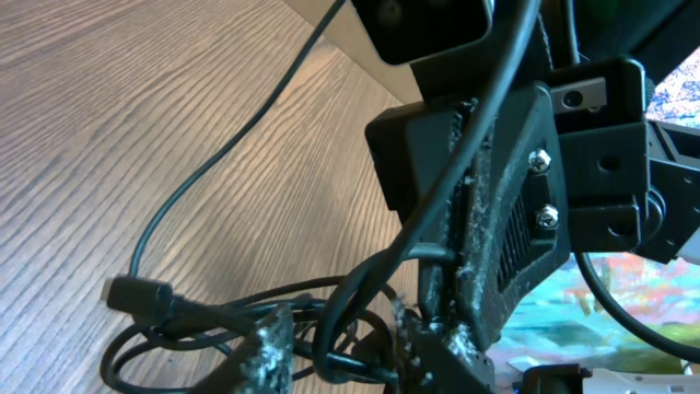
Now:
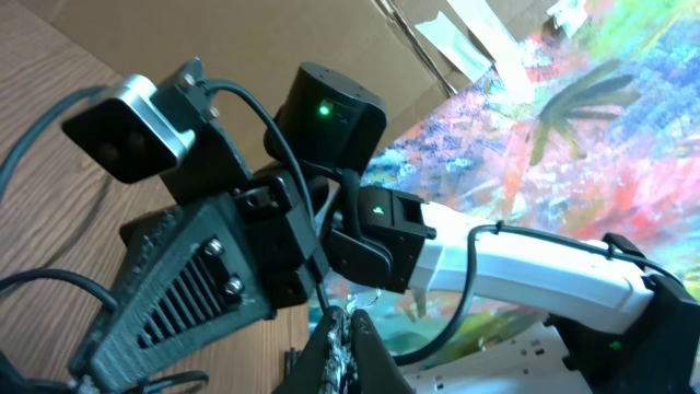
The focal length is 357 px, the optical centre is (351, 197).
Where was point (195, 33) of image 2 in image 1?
out of view
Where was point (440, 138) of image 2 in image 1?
[676, 84]
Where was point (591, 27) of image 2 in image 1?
out of view
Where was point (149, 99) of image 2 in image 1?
moved
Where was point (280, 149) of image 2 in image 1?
moved
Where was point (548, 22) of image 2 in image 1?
out of view
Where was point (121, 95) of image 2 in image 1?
moved
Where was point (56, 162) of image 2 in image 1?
[259, 98]
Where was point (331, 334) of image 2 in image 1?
on the gripper
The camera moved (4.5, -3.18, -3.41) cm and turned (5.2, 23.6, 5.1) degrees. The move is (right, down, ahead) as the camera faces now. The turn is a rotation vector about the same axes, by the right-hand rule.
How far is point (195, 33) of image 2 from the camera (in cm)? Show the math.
Match in image 1: out of view, so can't triangulate
Estimated depth ≈ 61.8 cm
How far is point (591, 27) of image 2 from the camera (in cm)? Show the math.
Match in image 1: out of view, so can't triangulate
Estimated depth ≈ 72.2 cm
